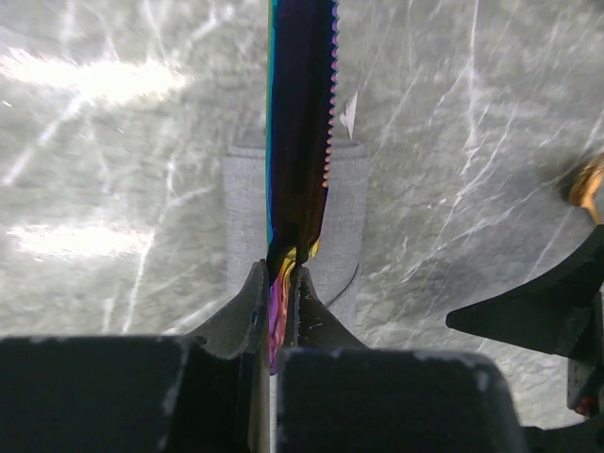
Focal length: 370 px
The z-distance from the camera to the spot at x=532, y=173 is 28.1 centimetres.
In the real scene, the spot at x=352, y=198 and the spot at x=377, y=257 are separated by 5.0 centimetres, point to point.
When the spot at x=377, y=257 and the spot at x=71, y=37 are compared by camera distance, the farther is the spot at x=377, y=257.
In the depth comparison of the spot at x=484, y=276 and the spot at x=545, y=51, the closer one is the spot at x=545, y=51.
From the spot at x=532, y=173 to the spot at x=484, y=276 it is 8.8 centimetres.
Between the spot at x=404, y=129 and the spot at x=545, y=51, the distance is 11.5 centimetres.
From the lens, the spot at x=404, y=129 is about 24.3 centimetres away.
